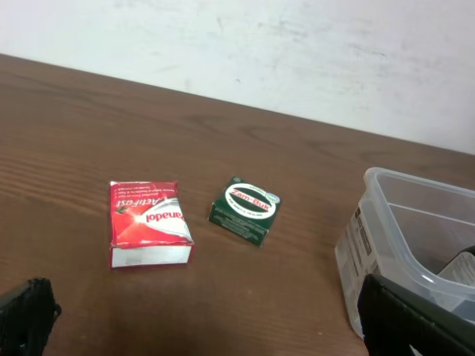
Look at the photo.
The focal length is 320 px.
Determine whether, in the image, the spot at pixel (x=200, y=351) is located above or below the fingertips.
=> Below.
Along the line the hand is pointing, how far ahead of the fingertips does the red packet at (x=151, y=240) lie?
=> 0.146 m.
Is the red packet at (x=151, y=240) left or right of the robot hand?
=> Left.
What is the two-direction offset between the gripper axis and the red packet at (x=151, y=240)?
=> 0.039 m to the left, 0.092 m down.
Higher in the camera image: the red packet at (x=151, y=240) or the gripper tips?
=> The red packet at (x=151, y=240).
